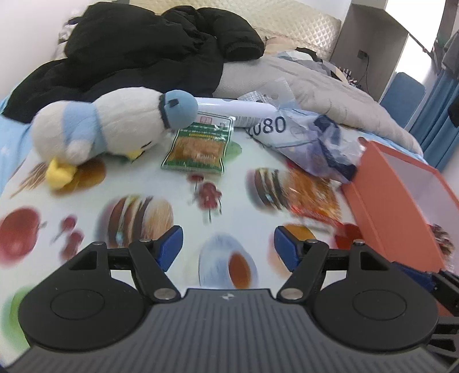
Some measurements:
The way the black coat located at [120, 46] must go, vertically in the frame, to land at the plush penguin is down.
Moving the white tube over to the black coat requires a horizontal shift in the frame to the left.
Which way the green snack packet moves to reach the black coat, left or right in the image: left.
